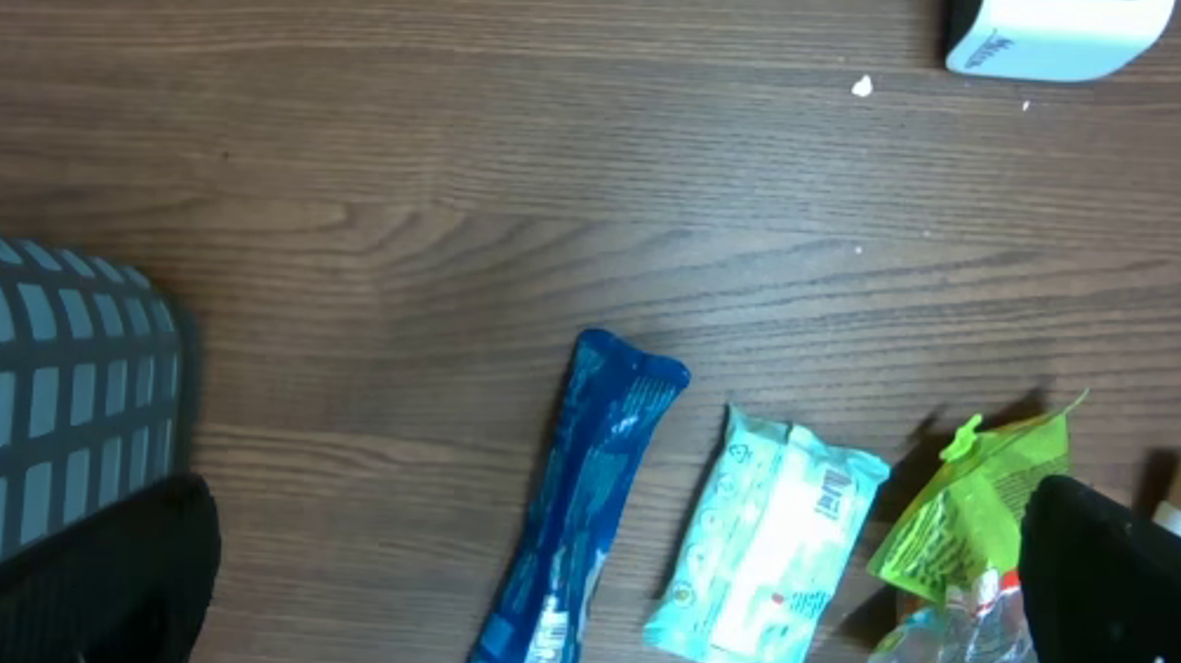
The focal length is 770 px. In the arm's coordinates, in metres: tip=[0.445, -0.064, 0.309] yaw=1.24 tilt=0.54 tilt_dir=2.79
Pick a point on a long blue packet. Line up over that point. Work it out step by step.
Long blue packet: at (629, 384)
Spot straight below the gripper: (597, 366)
Error right in the picture ≈ 0.015 m
Error up in the picture ≈ -0.007 m
Picture right, in the arm's axes = (cos(yaw), sin(yaw)) = (cos(1.24), sin(1.24)) = (0.325, 0.946)
Picture up, in the arm's axes = (-sin(yaw), cos(yaw)) = (-0.946, 0.325)
Move = error right × picture right + error up × picture up = 0.015 × (0.325, 0.946) + (-0.007) × (-0.946, 0.325) = (0.011, 0.012) m
Goal = tip + move = (0.445, -0.064) + (0.011, 0.012) = (0.456, -0.052) m
Length of the move = √(0.011² + 0.012²) = 0.016 m
Lined up before moving (within 0.02 m)? 0.016 < 0.02, so yes
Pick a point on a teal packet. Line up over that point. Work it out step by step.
Teal packet: at (789, 490)
Spot straight below the gripper: (597, 366)
Error right in the picture ≈ 0.095 m
Error up in the picture ≈ -0.058 m
Picture right, in the arm's axes = (cos(yaw), sin(yaw)) = (cos(1.24), sin(1.24)) = (0.325, 0.946)
Picture up, in the arm's axes = (-sin(yaw), cos(yaw)) = (-0.946, 0.325)
Move = error right × picture right + error up × picture up = 0.095 × (0.325, 0.946) + (-0.058) × (-0.946, 0.325) = (0.086, 0.071) m
Goal = tip + move = (0.445, -0.064) + (0.086, 0.071) = (0.531, 0.007) m
Length of the move = √(0.086² + 0.071²) = 0.112 m
Lined up before moving (within 0.02 m)? 0.112 ≥ 0.02, so no
